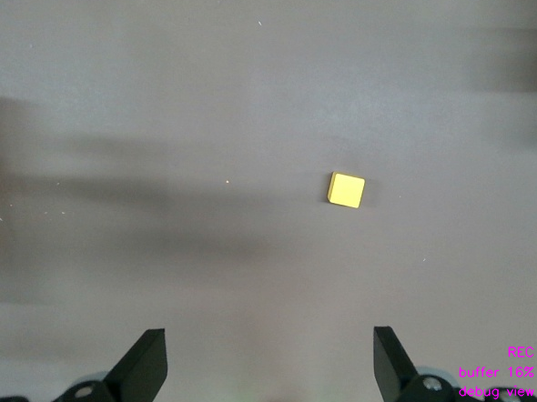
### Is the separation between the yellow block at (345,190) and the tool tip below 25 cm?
nope

